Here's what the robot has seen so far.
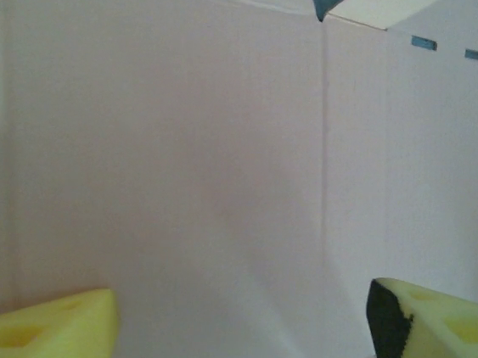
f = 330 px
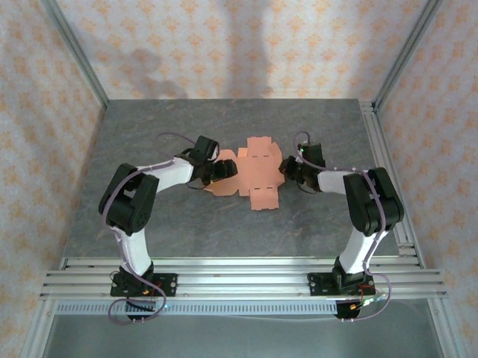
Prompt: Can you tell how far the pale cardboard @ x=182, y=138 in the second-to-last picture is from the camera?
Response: The distance from the camera to the pale cardboard @ x=182, y=138 in the second-to-last picture is 109 mm.

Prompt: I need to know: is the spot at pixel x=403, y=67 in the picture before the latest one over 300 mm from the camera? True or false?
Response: false

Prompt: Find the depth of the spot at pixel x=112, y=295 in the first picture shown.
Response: The depth of the spot at pixel x=112, y=295 in the first picture shown is 100 mm.

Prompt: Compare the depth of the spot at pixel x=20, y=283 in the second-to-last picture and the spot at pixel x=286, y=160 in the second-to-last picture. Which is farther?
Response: Of the spot at pixel x=20, y=283 in the second-to-last picture and the spot at pixel x=286, y=160 in the second-to-last picture, the one sitting further away is the spot at pixel x=286, y=160 in the second-to-last picture.

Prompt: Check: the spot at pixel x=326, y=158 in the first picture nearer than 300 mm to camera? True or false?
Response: true

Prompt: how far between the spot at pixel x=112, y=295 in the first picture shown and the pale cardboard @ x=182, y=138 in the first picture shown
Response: Between the spot at pixel x=112, y=295 in the first picture shown and the pale cardboard @ x=182, y=138 in the first picture shown, the distance is 52 mm.

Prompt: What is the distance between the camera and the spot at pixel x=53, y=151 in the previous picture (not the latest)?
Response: Along the camera's viewing axis, the spot at pixel x=53, y=151 in the previous picture (not the latest) is 91 mm out.

